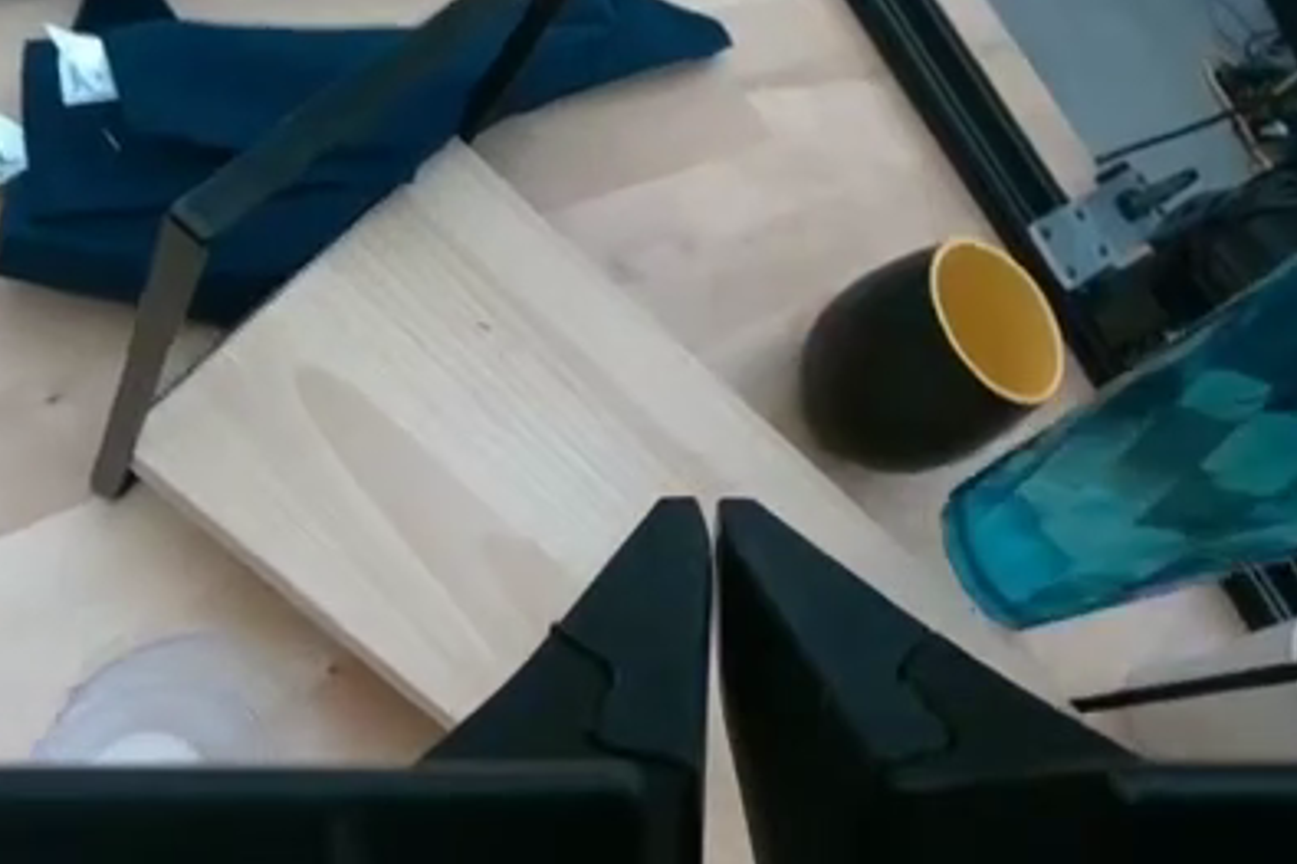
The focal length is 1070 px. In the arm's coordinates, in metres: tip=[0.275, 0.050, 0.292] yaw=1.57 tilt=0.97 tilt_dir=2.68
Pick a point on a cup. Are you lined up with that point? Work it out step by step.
Cup: pixel (1216, 438)
Going straight down, the gripper lands at: (132, 804)
Error right in the image ≈ 0.259 m
Error up in the image ≈ 0.102 m
Image right, in the arm's axes = (cos(yaw), sin(yaw)) = (cos(1.57), sin(1.57)) = (0.001, 1.000)
Image up, in the arm's axes = (-sin(yaw), cos(yaw)) = (-1.000, 0.001)
Move = error right × image right + error up × image up = 0.259 × (0.001, 1.000) + 0.102 × (-1.000, 0.001) = (-0.102, 0.259) m
Goal = tip + move = (0.275, 0.050) + (-0.102, 0.259) = (0.173, 0.309) m
Distance to move = √((-0.102)² + 0.259²) = 0.278 m
Lined up (within 0.02 m)? 0.278 ≥ 0.02, so no
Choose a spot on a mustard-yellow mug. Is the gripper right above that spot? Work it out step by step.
Mustard-yellow mug: pixel (937, 353)
Going straight down, the gripper lands at: (132, 804)
Error right in the image ≈ 0.283 m
Error up in the image ≈ 0.196 m
Image right, in the arm's axes = (cos(yaw), sin(yaw)) = (cos(1.57), sin(1.57)) = (0.001, 1.000)
Image up, in the arm's axes = (-sin(yaw), cos(yaw)) = (-1.000, 0.001)
Move = error right × image right + error up × image up = 0.283 × (0.001, 1.000) + 0.196 × (-1.000, 0.001) = (-0.196, 0.283) m
Goal = tip + move = (0.275, 0.050) + (-0.196, 0.283) = (0.079, 0.333) m
Distance to move = √((-0.196)² + 0.283²) = 0.344 m
Lined up (within 0.02 m)? 0.344 ≥ 0.02, so no
